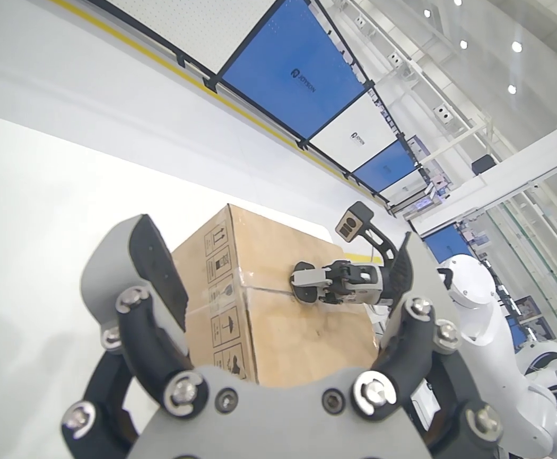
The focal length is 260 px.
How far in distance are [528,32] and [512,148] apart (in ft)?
10.008

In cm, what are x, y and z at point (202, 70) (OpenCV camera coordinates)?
(-68.6, -143.4, 220.4)

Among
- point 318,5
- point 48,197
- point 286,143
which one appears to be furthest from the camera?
point 286,143

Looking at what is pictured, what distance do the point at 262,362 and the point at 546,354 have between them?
2.024 m

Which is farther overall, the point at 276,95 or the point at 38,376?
the point at 276,95

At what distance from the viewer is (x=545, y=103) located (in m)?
5.977

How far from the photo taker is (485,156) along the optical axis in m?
6.732

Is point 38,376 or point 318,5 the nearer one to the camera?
point 38,376

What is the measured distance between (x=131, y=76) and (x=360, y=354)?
2051 mm

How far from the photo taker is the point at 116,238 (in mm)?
79

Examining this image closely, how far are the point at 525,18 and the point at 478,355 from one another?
31.702 ft

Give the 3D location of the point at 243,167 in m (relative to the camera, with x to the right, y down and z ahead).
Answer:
(-0.296, -0.529, 2.137)

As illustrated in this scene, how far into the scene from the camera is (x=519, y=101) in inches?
249.97

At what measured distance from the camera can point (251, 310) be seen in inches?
10.81

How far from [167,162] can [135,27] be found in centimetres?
120.4

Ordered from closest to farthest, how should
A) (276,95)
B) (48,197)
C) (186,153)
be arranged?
1. (48,197)
2. (186,153)
3. (276,95)

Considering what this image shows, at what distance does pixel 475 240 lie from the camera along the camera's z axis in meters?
7.340

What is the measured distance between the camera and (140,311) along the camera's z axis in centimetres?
7.1

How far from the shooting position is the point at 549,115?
5.995m

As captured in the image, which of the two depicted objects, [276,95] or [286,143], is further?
[286,143]

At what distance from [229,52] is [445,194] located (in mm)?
7183

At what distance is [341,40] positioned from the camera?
237.2 centimetres

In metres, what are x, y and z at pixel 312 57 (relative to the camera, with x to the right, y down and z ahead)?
(0.331, -1.707, 2.425)
